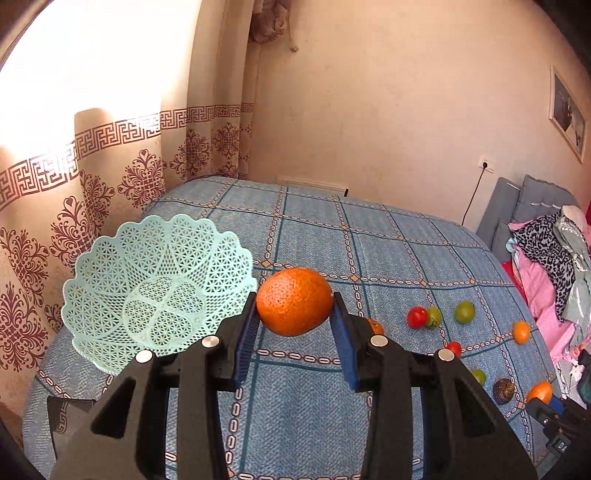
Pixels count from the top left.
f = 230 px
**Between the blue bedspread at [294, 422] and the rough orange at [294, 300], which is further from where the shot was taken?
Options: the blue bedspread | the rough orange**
the blue bedspread

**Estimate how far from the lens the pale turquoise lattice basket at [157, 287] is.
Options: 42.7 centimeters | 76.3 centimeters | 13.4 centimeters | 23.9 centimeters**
23.9 centimeters

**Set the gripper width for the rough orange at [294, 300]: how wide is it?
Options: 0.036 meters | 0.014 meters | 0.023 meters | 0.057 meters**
0.036 meters

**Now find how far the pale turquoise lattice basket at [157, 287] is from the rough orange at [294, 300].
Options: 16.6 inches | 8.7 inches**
8.7 inches

